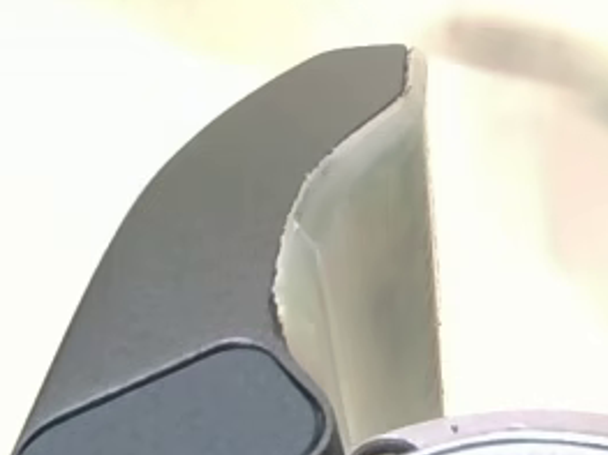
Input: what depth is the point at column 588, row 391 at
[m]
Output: 0.233 meters
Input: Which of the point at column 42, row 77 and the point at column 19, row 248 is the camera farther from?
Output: the point at column 19, row 248
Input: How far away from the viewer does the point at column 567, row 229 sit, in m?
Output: 0.204 meters
